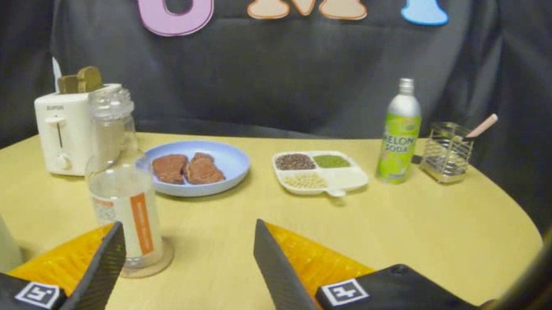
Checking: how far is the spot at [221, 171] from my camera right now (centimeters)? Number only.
43.4
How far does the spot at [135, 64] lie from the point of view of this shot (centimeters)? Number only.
75.3
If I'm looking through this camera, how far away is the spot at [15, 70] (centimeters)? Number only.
56.4
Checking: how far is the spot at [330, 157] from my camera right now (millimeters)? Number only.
501
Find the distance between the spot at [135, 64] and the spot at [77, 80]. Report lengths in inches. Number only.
15.8
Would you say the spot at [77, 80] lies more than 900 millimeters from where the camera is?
No
